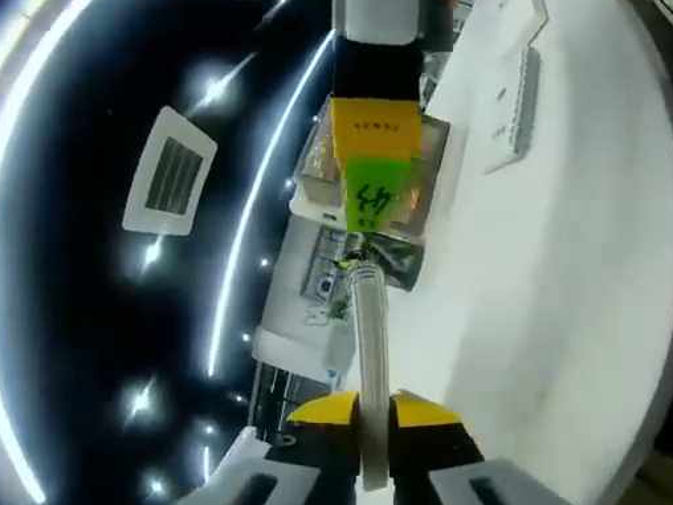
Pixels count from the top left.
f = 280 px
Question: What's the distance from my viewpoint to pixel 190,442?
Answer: 3424 millimeters.

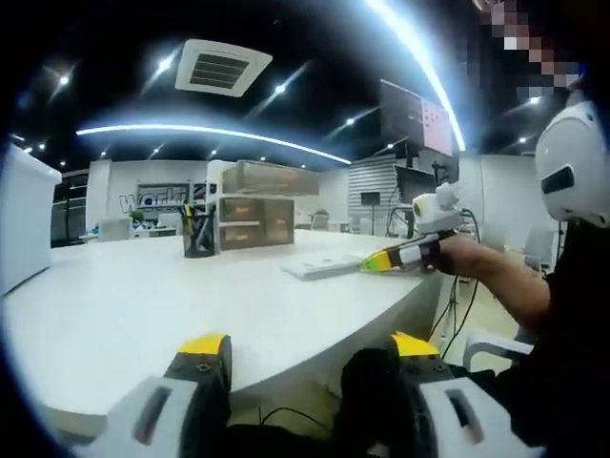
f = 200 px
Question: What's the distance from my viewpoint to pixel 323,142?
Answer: 4370 millimeters.

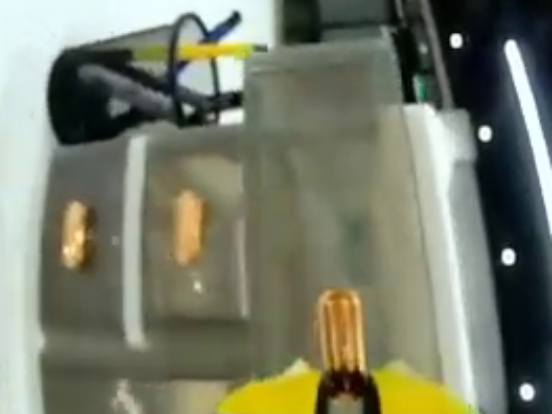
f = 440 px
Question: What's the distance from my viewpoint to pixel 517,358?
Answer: 4289 millimeters.

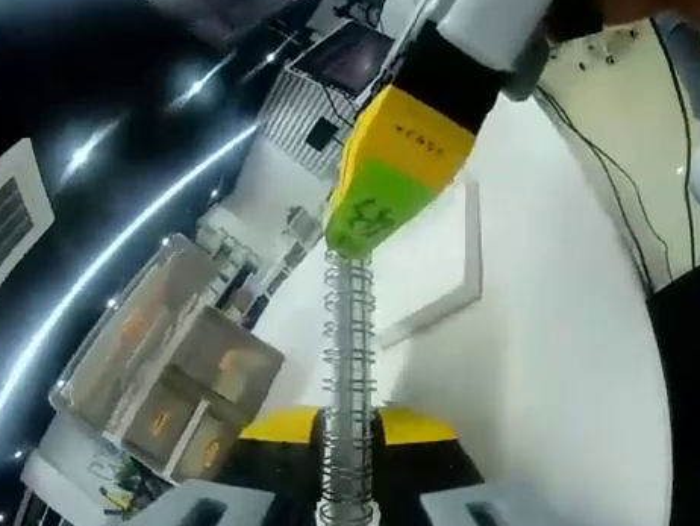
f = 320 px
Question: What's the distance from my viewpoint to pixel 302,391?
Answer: 305 millimeters.

